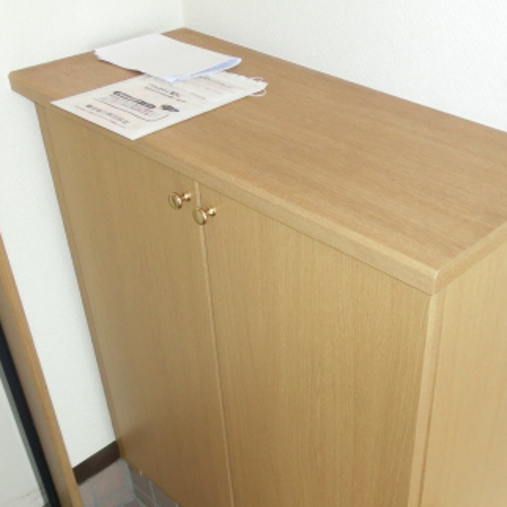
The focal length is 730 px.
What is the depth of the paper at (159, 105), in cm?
115.7
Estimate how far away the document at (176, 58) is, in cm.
129.0
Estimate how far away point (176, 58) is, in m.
1.282
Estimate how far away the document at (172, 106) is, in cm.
115.7
